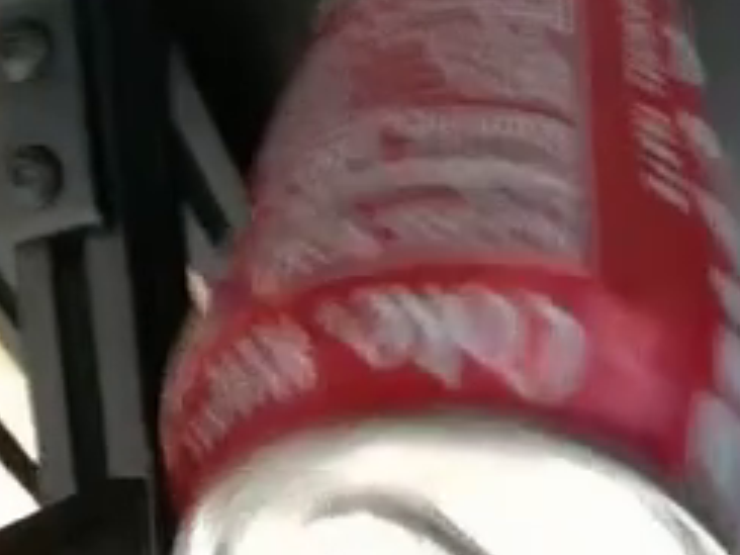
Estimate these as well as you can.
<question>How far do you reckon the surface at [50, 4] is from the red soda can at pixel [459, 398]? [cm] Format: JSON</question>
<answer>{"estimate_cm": 9.8}</answer>
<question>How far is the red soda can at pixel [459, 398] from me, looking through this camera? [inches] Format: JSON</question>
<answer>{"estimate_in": 3.3}</answer>
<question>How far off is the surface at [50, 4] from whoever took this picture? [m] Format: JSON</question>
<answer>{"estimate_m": 0.148}</answer>
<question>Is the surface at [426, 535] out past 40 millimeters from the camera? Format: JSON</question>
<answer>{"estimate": true}</answer>
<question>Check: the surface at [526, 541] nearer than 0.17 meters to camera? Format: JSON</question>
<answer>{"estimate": true}</answer>
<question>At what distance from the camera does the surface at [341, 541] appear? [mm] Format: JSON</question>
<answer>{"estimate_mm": 93}</answer>
